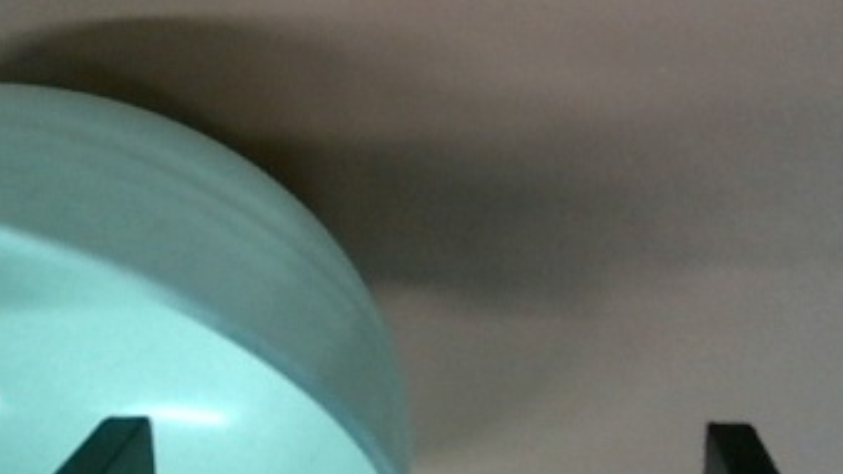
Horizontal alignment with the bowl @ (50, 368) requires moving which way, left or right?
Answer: From what I can see, left.
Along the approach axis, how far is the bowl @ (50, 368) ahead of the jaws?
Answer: 4.2 cm forward.
